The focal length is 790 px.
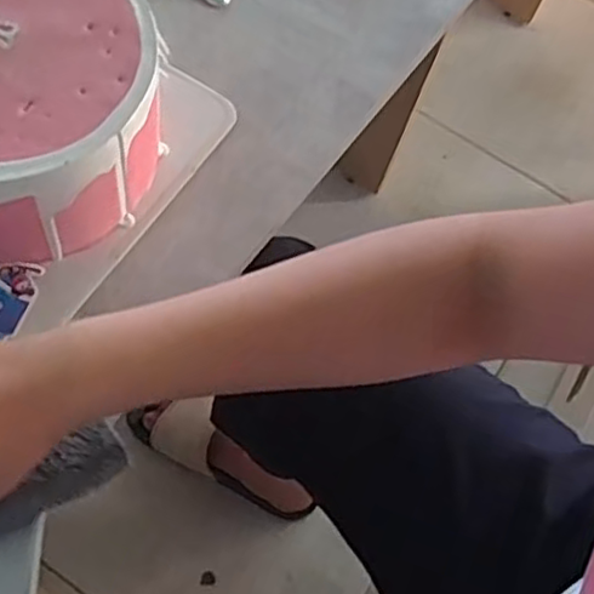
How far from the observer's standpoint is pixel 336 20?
1.894 ft

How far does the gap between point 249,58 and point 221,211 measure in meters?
0.122

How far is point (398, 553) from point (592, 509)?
5.01 inches

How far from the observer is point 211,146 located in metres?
0.506

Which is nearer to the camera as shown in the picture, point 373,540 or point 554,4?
point 373,540

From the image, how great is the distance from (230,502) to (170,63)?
522mm

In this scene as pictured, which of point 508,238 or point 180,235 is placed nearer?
point 508,238

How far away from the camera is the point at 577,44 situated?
53.60 inches

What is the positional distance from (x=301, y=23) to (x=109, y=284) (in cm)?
24.8

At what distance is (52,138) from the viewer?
1.284ft

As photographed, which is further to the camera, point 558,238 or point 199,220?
point 199,220

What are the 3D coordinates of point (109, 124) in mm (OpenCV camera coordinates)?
(-95, -87, 397)

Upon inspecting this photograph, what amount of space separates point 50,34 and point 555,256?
0.283 metres

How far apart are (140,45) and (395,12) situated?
239 mm

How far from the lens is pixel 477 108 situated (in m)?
1.184

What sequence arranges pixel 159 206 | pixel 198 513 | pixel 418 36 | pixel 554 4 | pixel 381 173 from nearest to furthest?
pixel 159 206 → pixel 418 36 → pixel 198 513 → pixel 381 173 → pixel 554 4

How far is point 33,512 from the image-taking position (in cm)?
37.4

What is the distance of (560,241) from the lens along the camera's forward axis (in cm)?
34.8

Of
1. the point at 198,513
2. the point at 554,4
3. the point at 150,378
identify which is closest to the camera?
the point at 150,378

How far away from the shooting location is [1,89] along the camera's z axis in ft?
1.317

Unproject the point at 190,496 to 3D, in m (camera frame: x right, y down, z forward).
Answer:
(-0.119, 0.223, 0.871)

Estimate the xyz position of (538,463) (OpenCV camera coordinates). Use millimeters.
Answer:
(145, 100, 477)

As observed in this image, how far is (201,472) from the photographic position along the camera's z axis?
882mm
